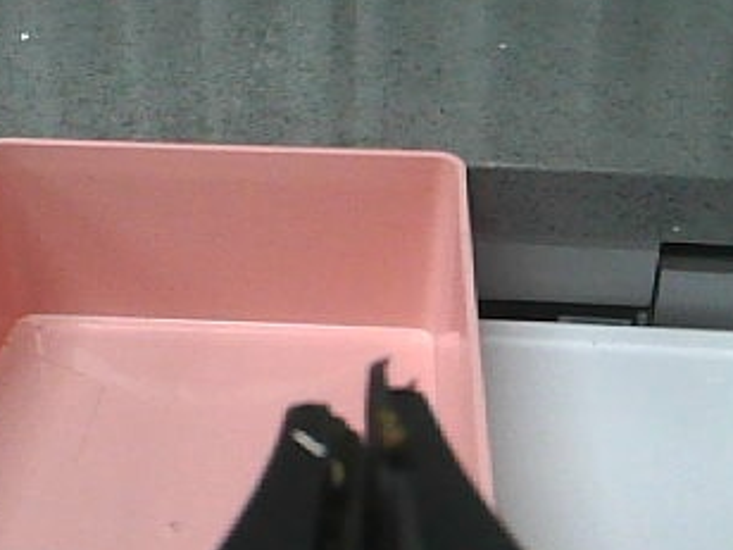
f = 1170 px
Which one is closer up, the spot at column 229, row 41 or the spot at column 629, row 544?
the spot at column 629, row 544
Which one is closer up, the spot at column 462, row 539 or the spot at column 79, row 94?
the spot at column 462, row 539
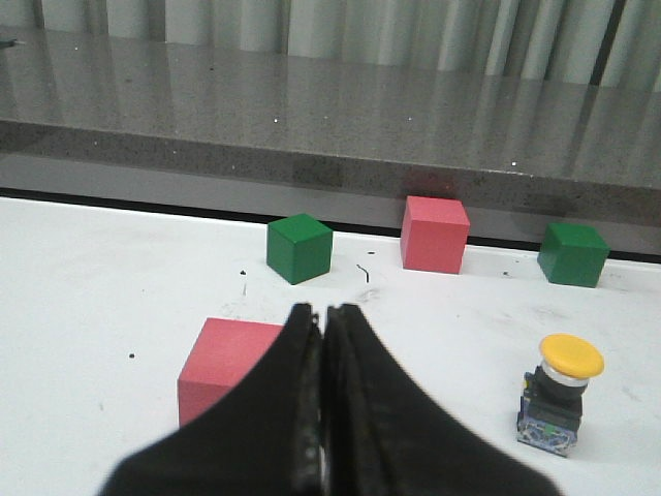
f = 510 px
Which one is closer up, the spot at column 279, row 58 or the spot at column 264, row 410?
the spot at column 264, row 410
Which one is closer up, the spot at column 208, row 253 or the spot at column 56, row 391?
the spot at column 56, row 391
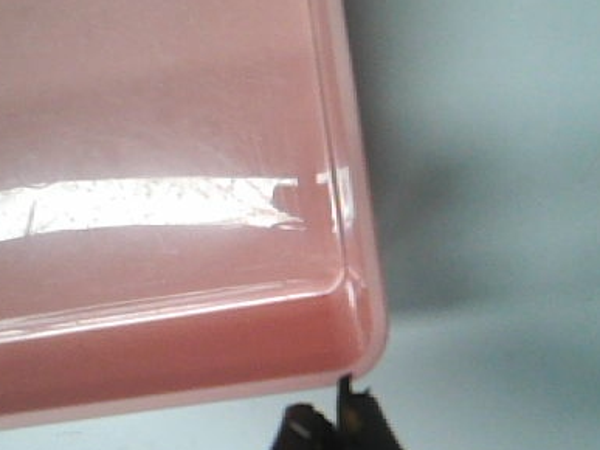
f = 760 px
Which one is closer up, the spot at column 388, row 435 or the spot at column 244, row 197?
the spot at column 388, row 435
Which one is closer up, the spot at column 405, row 326 or the spot at column 372, row 419?
the spot at column 372, row 419
